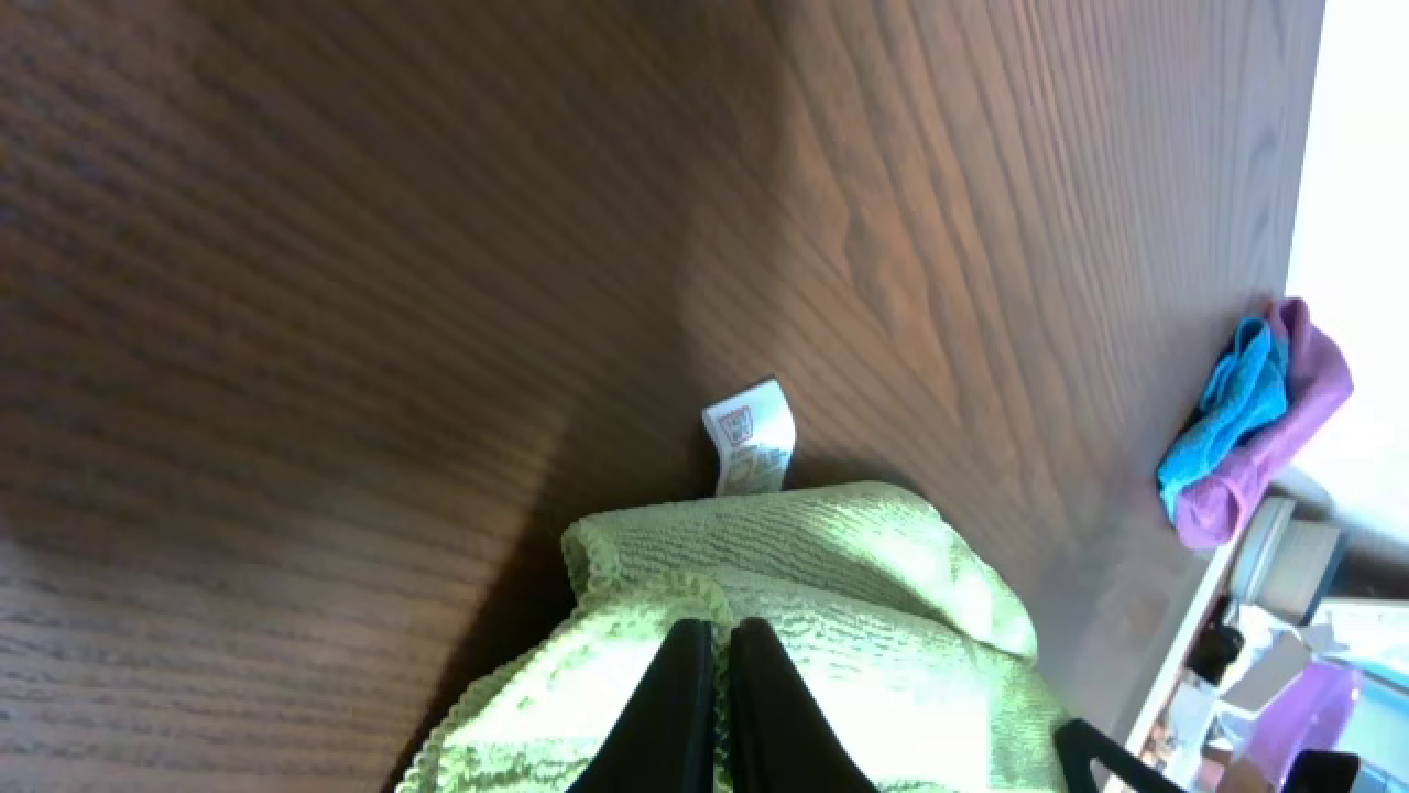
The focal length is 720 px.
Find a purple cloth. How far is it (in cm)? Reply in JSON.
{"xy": [1220, 498], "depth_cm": 53.8}
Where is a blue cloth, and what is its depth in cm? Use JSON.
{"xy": [1244, 395], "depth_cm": 50.7}
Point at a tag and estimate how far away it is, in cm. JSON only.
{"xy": [751, 428], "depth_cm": 15.9}
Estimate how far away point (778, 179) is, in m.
0.140
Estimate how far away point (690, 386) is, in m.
0.142
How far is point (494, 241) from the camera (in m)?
0.104
